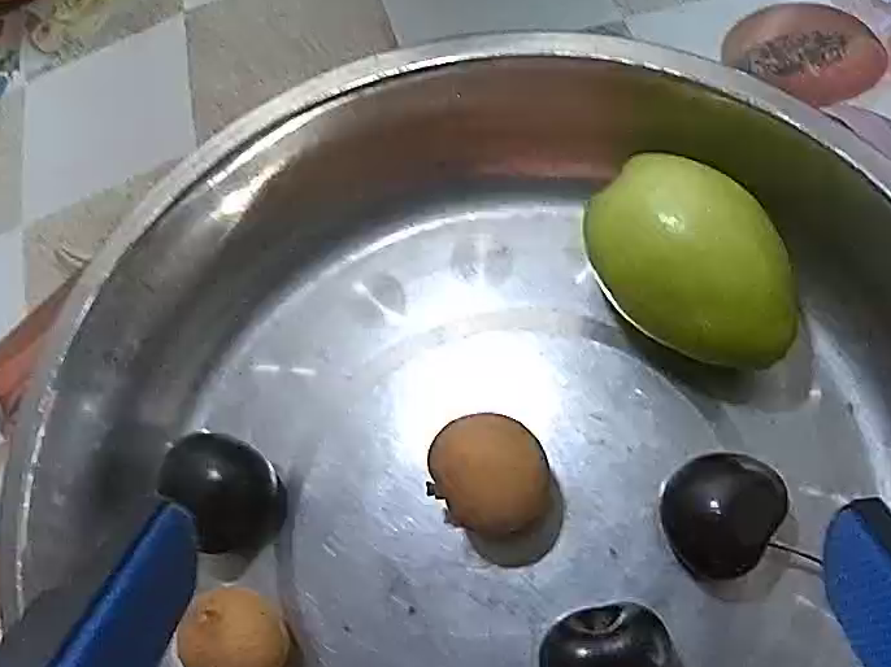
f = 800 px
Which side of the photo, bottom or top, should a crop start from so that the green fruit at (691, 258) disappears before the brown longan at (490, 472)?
top
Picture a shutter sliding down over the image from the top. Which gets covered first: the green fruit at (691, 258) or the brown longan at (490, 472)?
the green fruit
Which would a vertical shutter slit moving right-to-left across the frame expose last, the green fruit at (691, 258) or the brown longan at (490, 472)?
the brown longan
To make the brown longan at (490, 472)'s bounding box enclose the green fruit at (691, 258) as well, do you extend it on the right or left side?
right
